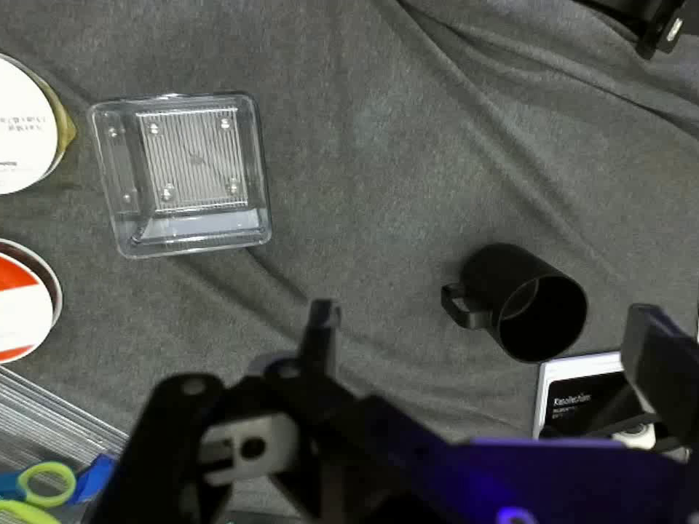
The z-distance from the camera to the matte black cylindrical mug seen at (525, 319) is 51.9 centimetres.
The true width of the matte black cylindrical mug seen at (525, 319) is 8.3 centimetres.
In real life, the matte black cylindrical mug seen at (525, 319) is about 12.3 centimetres long.
